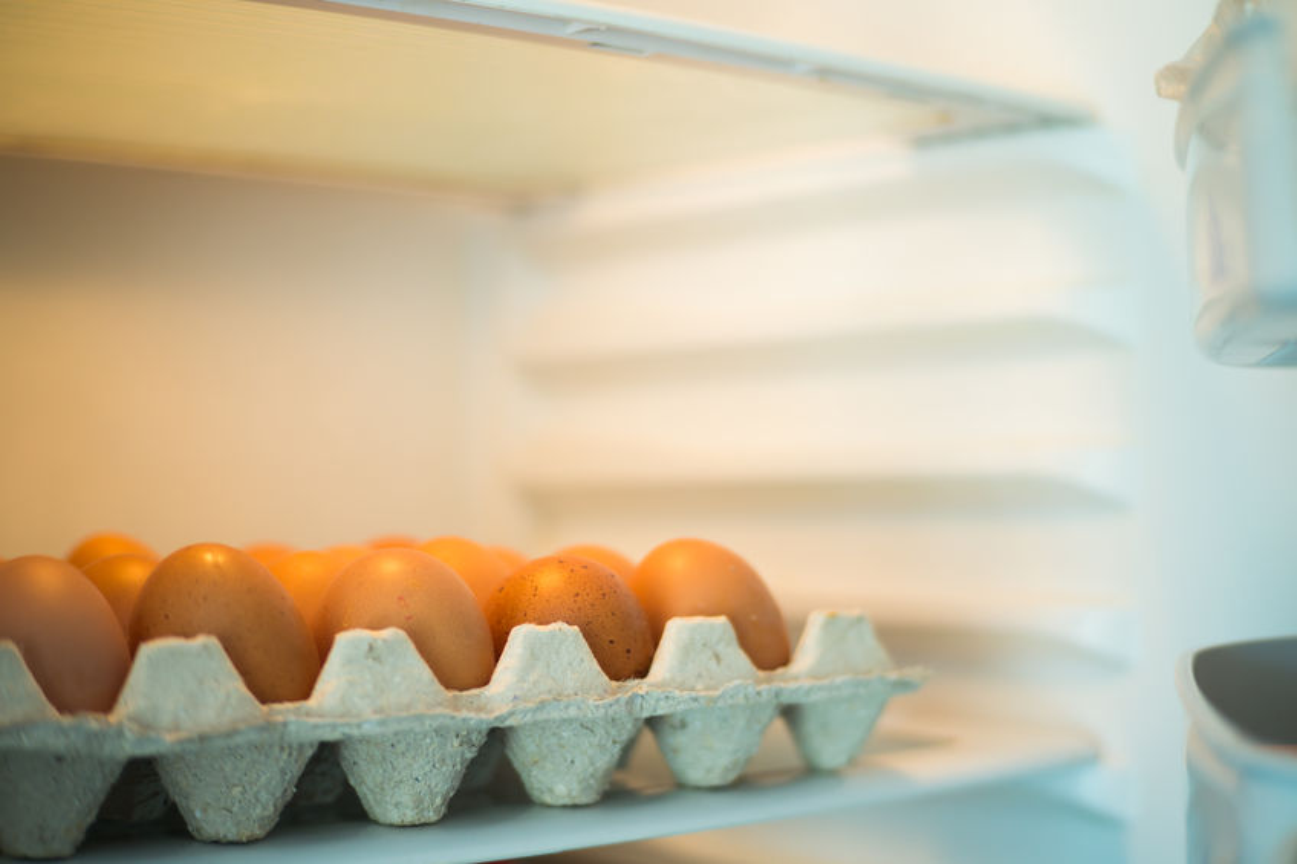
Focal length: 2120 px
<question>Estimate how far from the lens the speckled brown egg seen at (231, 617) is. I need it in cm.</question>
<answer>Roughly 53.3 centimetres.</answer>
